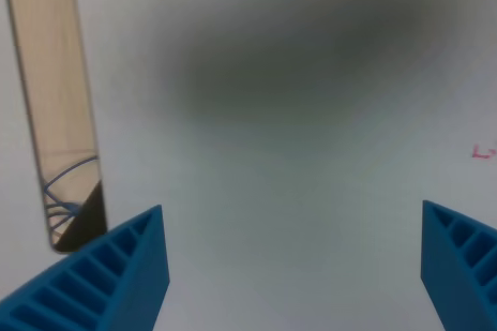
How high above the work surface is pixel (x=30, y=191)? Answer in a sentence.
It's 0.0cm up.
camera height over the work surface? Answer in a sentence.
The camera is at 30.8cm.
